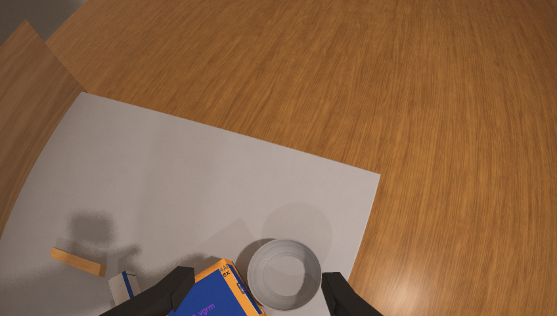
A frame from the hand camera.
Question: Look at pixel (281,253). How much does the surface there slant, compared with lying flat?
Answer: Approximately 48°.

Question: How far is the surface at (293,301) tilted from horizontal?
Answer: Approximately 52°.

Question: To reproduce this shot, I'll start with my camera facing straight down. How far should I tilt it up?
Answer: Approximately 30°.

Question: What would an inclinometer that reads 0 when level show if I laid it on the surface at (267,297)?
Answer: Approximately 55°.

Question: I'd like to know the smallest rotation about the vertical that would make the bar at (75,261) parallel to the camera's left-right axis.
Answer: Approximately 4°.

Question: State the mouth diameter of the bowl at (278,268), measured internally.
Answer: Approximately 3.1 inches.

